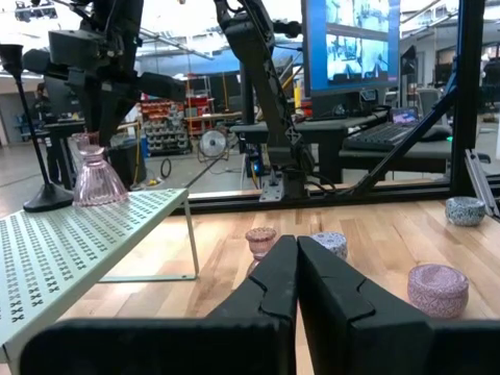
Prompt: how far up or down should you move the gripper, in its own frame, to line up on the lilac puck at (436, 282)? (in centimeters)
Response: 17.1cm down

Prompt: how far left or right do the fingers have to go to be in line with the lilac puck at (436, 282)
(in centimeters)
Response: 18.2cm right

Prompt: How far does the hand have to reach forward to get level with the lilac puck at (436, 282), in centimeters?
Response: 22.4cm

